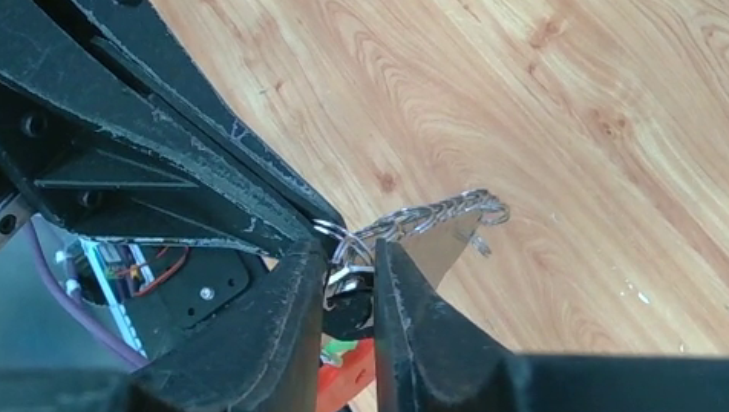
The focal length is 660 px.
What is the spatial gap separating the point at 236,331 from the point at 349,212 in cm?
42.2

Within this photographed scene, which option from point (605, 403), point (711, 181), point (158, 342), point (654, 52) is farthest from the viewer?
point (158, 342)

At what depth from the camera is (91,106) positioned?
0.458 feet

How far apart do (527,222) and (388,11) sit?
0.211m

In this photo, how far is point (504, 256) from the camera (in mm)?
478

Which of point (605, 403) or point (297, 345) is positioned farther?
point (297, 345)

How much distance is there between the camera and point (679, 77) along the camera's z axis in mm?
475

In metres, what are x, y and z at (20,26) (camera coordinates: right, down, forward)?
(-0.072, -0.037, 0.133)

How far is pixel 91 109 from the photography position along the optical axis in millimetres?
139

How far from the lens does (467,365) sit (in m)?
0.078

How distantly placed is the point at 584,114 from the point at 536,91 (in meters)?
0.039

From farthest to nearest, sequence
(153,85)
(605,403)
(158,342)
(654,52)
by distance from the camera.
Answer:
1. (158,342)
2. (654,52)
3. (153,85)
4. (605,403)

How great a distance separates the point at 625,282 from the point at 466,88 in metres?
0.184

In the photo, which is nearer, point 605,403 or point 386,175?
point 605,403

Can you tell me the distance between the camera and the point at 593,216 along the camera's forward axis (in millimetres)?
468

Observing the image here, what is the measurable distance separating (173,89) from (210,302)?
389 mm

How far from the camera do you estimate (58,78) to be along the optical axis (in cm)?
13.7

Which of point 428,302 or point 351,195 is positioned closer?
point 428,302

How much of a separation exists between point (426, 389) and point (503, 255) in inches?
16.62

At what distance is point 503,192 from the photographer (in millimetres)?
488

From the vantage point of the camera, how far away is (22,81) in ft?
0.434

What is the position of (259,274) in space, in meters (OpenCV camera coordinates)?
(-0.083, 0.054, 0.520)

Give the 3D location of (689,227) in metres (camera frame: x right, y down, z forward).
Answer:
(0.221, 0.014, 0.452)
